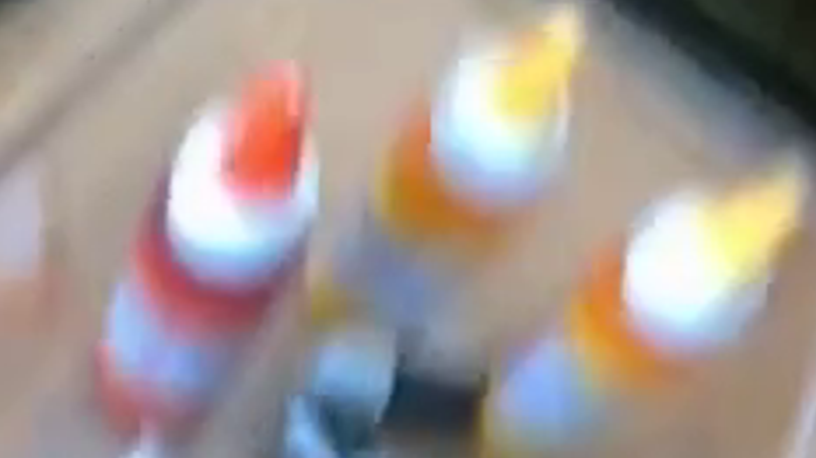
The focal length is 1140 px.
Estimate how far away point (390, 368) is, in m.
0.283
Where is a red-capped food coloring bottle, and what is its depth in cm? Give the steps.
Pixel: (211, 270)
Edge pixels: (149, 219), (285, 283)
Size in pixels = sqrt((285 - 149)^2 + (283 - 219)^2) = 150 px
Real size: about 2.9 cm
Depth = focal length * real size / size in pixels = 1140 * 2.9 / 150 = 22.0 cm
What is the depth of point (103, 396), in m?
0.275
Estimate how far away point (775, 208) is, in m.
0.218
